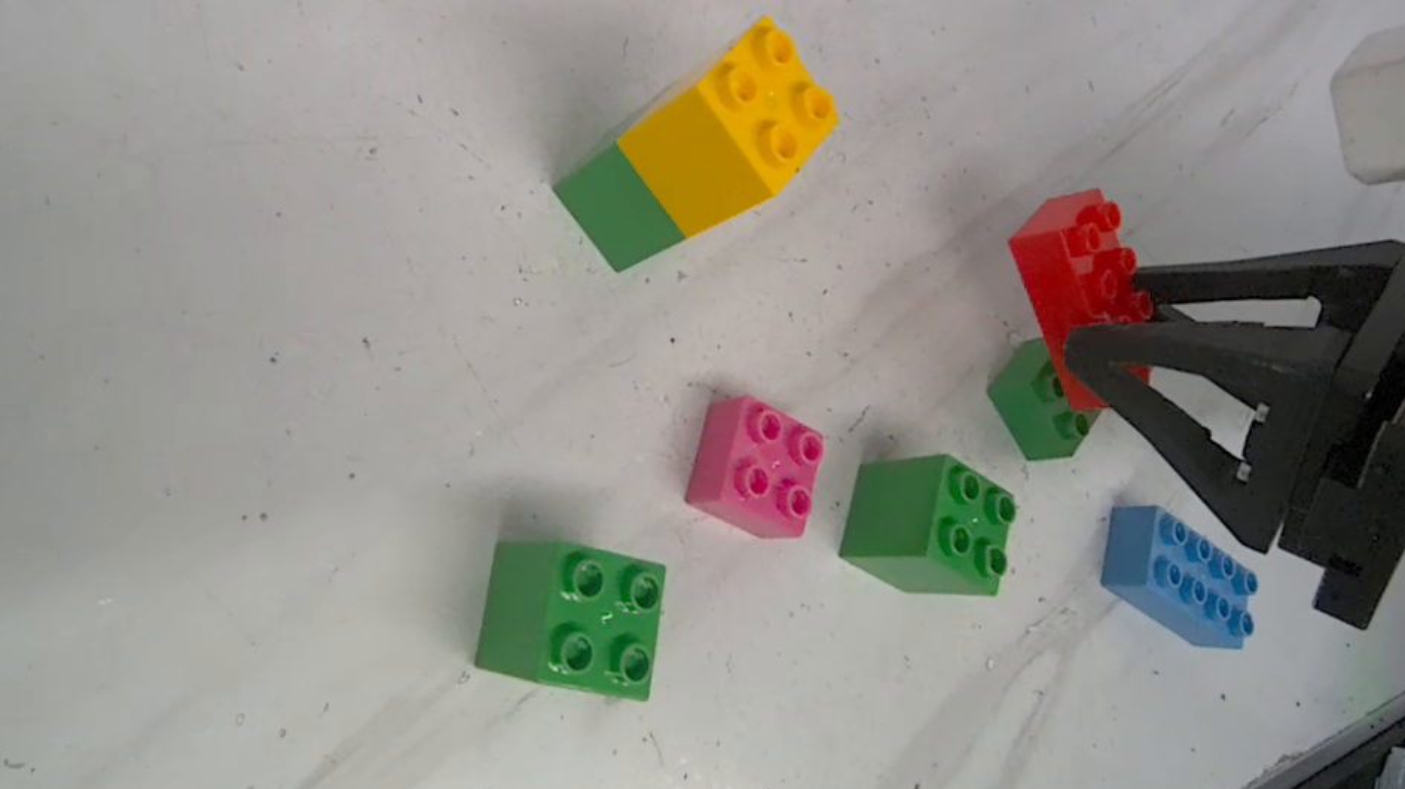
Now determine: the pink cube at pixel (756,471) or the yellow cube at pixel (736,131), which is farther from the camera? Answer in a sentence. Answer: My answer is the pink cube.
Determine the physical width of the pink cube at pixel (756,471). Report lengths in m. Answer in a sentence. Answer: I'd put it at 0.036 meters.
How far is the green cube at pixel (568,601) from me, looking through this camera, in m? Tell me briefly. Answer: 0.237 meters or so.
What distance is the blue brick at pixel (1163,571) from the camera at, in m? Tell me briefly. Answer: Looks like 0.375 meters.
